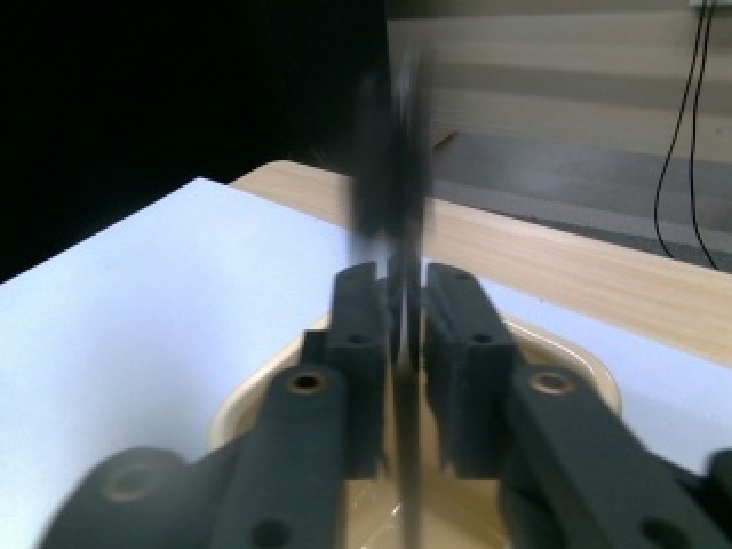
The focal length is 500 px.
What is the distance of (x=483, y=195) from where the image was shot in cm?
173.6

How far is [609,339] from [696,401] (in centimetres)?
4.9

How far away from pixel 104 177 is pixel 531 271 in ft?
2.90

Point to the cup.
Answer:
[252, 406]

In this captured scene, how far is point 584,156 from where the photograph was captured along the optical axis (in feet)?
4.47

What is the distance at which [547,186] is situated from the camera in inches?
61.28

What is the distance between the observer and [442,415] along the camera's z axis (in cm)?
8.2

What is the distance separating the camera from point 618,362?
251 millimetres

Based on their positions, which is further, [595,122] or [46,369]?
[595,122]

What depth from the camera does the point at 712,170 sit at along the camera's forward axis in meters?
1.19

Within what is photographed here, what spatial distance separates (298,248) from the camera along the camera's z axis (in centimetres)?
39.0

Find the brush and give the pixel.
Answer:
(401, 229)

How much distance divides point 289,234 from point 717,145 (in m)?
1.18

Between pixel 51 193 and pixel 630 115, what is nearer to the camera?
pixel 51 193

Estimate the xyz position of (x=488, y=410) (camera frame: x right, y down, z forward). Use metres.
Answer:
(0.019, 0.021, 0.078)

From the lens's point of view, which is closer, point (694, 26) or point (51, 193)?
point (51, 193)

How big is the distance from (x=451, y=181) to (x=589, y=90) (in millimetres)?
625

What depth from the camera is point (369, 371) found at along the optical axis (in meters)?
0.08

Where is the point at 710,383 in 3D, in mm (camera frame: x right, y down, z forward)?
(160, 51, 232)
